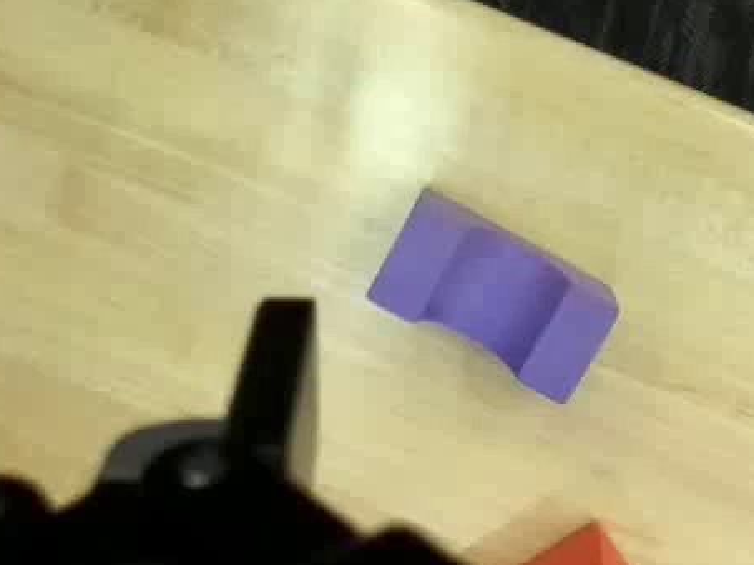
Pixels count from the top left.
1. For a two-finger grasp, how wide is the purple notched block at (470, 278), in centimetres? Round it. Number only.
4
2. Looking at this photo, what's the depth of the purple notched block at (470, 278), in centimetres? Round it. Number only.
41
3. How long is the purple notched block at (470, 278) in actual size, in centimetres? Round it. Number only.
8
